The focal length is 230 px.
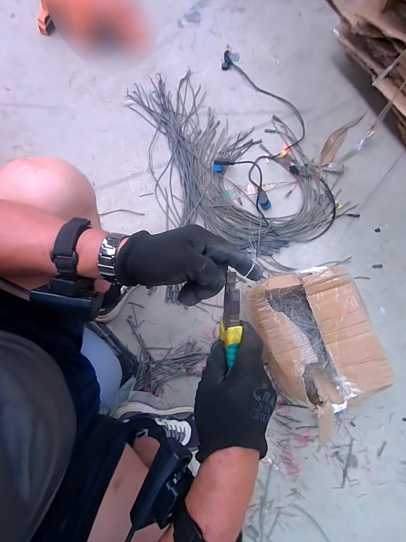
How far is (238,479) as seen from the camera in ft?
0.72

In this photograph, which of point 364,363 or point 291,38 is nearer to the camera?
point 364,363

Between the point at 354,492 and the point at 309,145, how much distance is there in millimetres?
997

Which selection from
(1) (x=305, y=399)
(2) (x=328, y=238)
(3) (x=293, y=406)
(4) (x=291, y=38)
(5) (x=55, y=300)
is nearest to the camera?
(5) (x=55, y=300)

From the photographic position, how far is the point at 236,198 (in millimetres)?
762

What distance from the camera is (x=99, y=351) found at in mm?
627

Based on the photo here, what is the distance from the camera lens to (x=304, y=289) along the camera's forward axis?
0.58 meters

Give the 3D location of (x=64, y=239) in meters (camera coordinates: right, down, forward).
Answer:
(-0.145, -0.033, 0.243)

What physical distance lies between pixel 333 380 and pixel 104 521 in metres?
0.51

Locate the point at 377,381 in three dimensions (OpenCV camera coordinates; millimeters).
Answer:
(398, 251, 548)

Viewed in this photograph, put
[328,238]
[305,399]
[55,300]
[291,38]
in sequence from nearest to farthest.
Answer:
[55,300] < [305,399] < [328,238] < [291,38]

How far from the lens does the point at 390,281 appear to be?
706mm

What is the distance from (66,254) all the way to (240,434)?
246 millimetres

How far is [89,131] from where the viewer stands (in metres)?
0.83

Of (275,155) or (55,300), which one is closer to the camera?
(55,300)

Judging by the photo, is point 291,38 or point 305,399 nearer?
point 305,399

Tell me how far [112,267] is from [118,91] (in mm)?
929

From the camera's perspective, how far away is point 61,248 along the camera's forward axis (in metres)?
0.24

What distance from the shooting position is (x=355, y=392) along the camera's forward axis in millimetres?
546

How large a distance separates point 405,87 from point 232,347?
910 millimetres

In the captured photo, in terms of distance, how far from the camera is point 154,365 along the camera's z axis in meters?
0.69

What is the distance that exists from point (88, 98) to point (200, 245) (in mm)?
954

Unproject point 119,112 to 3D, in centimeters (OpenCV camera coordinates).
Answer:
(-30.6, -57.9, 83.5)
